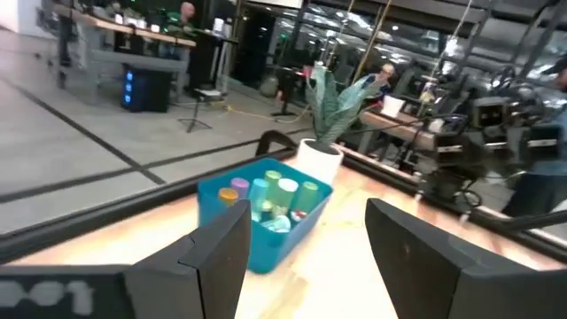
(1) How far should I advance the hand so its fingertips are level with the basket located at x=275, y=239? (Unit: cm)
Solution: Approx. 16.2 cm.
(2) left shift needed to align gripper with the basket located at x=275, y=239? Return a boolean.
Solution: True
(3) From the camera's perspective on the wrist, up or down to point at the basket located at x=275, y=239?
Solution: Down.
